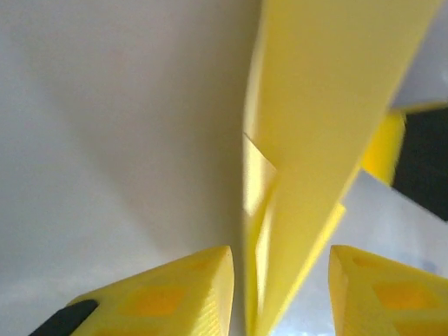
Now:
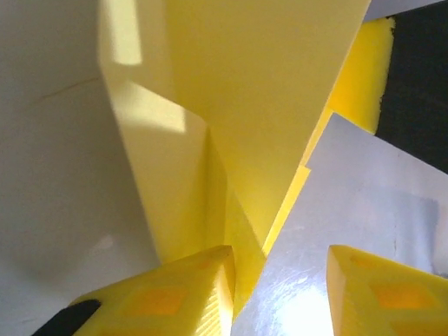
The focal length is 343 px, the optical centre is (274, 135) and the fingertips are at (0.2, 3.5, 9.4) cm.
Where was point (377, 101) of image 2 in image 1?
[393, 165]
